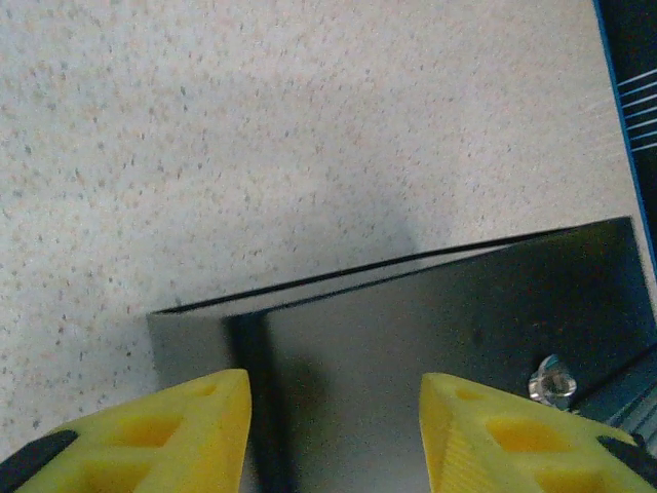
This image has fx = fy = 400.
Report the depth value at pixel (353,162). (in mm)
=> 341 mm.
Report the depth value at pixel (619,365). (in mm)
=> 195 mm.
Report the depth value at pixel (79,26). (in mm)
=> 241 mm.
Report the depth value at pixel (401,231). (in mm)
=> 361 mm.
